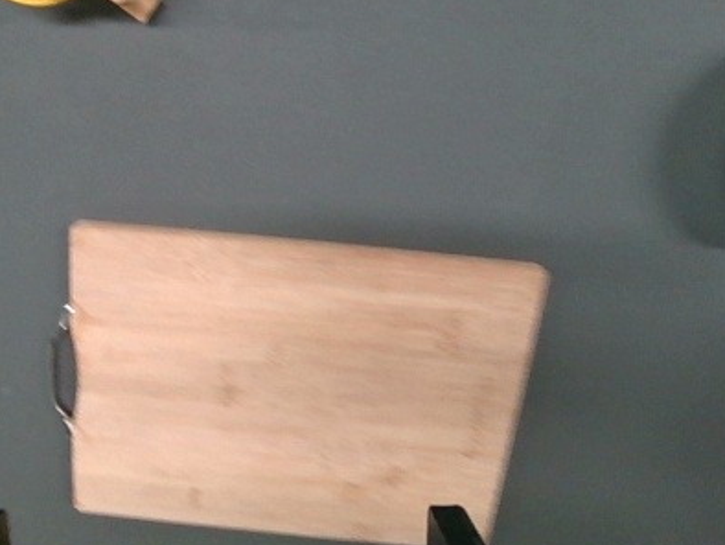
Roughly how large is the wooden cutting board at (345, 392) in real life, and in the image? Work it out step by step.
True span ≈ 35.0 cm
Endpoints: (52, 362), (519, 410)
Span in the image = √((519 - 52)² + (410 - 362)²) = 469 px
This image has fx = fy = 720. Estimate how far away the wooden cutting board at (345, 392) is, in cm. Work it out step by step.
Depth = focal length · true span / span in the image = 720 · 35.0 / 469 = 53.7 cm
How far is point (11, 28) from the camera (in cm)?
46.7
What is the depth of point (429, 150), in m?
0.478
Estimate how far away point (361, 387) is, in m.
0.522
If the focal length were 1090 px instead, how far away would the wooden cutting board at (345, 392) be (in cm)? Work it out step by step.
Depth = focal length · true span / span in the image = 1090 · 35.0 / 469 = 81.3 cm
